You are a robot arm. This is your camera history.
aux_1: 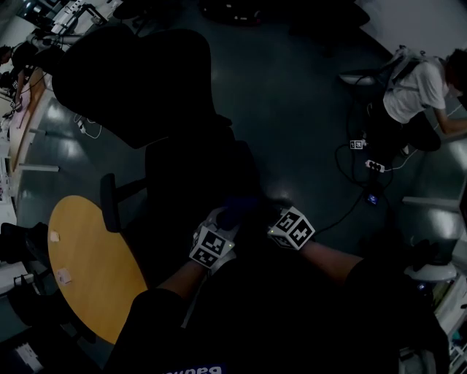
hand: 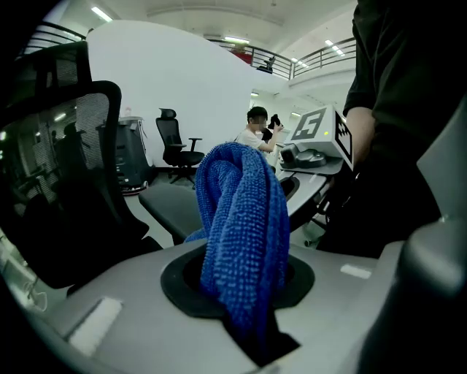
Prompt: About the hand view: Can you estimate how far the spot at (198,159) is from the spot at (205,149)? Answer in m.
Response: 0.45

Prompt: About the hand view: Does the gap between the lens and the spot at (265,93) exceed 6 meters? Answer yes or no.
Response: no

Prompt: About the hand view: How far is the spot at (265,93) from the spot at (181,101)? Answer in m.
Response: 3.97

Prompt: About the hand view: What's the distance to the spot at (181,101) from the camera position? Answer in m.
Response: 1.42

